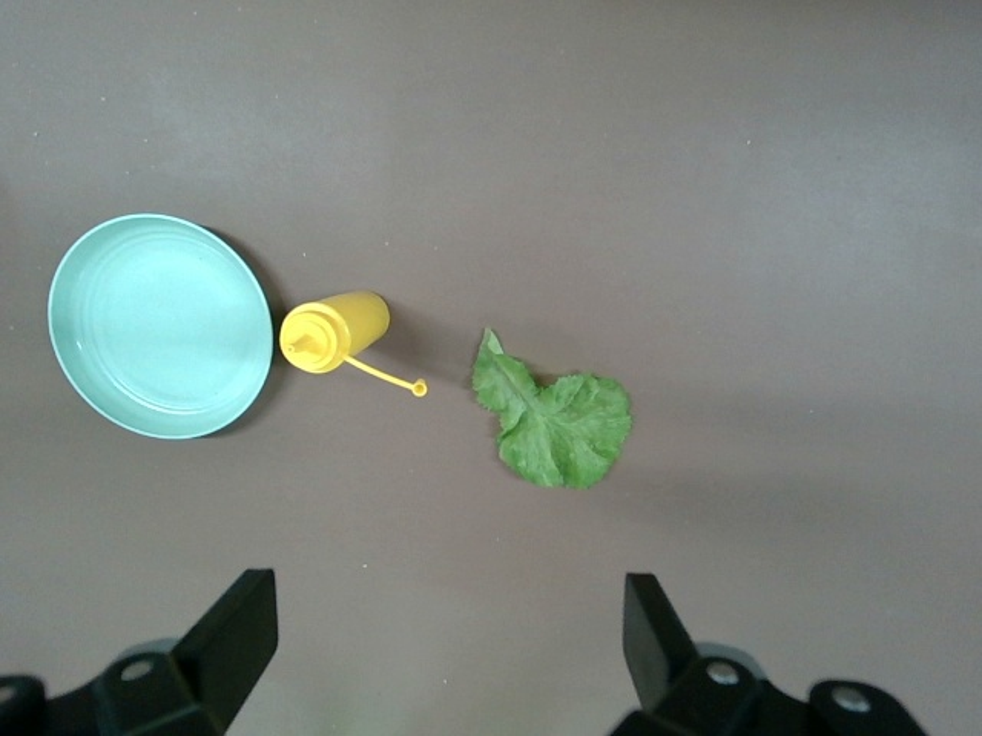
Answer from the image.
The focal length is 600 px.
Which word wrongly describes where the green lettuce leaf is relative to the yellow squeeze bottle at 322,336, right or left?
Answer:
left
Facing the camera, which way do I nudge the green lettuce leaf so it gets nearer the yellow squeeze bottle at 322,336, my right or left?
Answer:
right
